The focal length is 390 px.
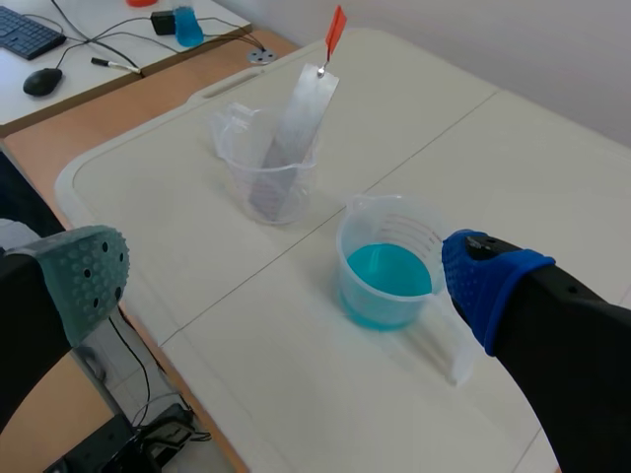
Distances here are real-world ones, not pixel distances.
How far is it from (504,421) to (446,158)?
28.8 cm

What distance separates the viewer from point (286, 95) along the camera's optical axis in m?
0.527

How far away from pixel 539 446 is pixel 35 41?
1299mm

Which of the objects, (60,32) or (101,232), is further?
(60,32)

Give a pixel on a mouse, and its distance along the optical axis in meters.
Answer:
(44,81), 0.863 meters

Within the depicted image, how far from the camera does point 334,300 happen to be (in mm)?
348

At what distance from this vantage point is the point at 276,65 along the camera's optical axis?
1.861 feet

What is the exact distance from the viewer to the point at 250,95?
525mm

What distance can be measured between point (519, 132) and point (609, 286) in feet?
0.724

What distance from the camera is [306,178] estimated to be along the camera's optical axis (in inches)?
13.37

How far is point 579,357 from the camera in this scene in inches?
2.75

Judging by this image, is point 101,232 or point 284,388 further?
point 284,388

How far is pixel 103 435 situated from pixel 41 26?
108.2cm

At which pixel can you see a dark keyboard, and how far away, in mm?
(25, 32), 997 mm

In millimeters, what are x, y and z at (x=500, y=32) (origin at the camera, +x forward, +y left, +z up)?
(633, -297, 336)

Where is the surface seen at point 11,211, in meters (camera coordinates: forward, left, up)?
(1.301, 1.060, 0.078)

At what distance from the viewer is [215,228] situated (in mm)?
395

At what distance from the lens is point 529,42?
0.610m
